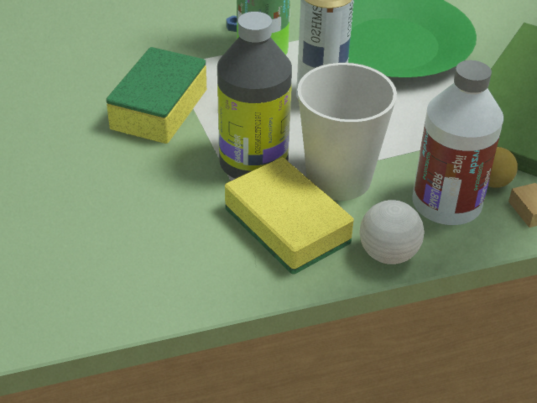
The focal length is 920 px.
What's the distance from my viewpoint to the ball at (391, 232)?
=> 792 millimeters
Check which of the plate at (409, 36) and the sponge at (289, 215) is farther from the camera.
=> the plate
The cup at (344, 141) is how far from the camera?
=> 827 millimeters
Distance of the surface at (534, 230) from the lens?
=> 865 millimeters
what depth is the surface at (82, 54) at
=> 1066 millimeters
